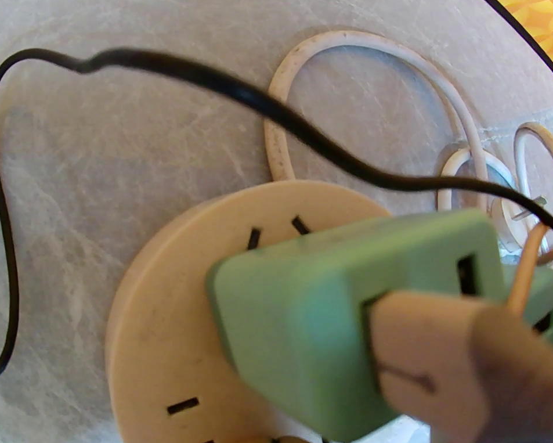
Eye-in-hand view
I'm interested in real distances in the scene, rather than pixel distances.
Distance (pixel [389, 110], pixel [512, 41]): 241mm
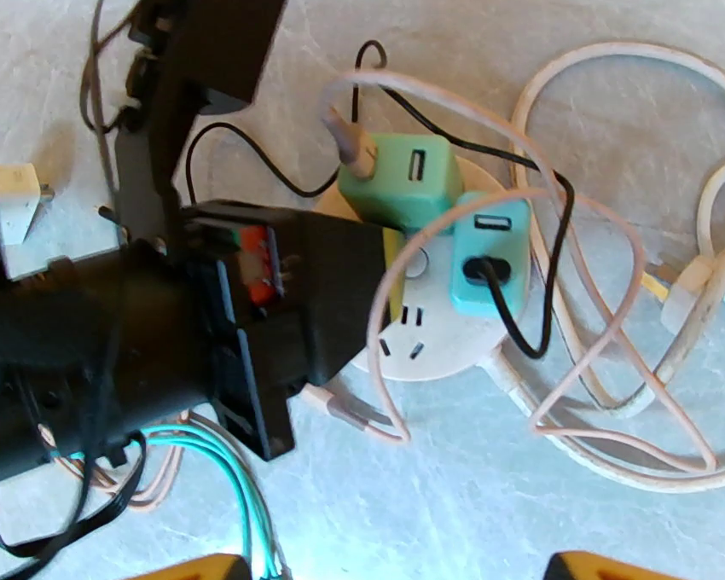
Distance (pixel [219, 233], pixel [533, 35]): 206mm
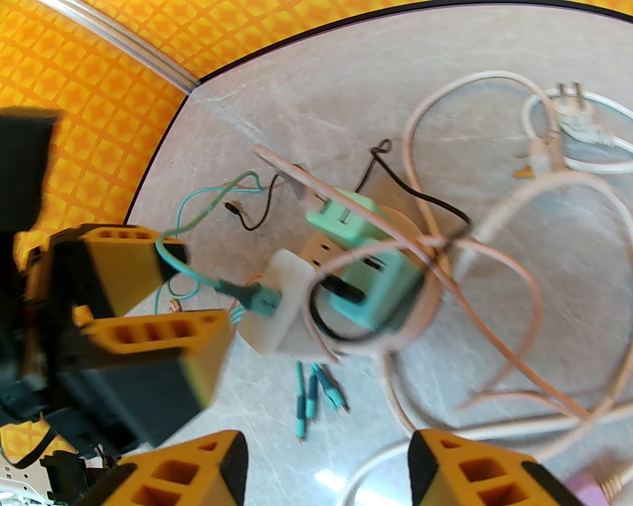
Distance (pixel [281, 327], pixel [117, 402]): 88mm
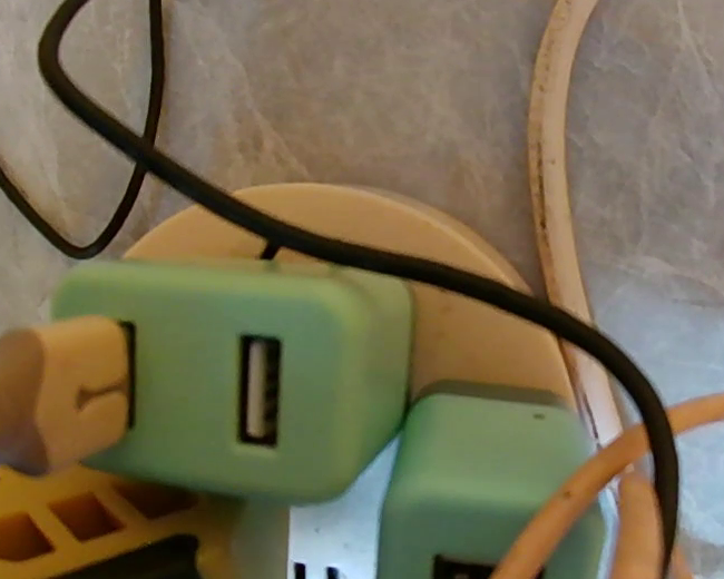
Distance (pixel [258, 76], pixel [525, 350]): 82mm
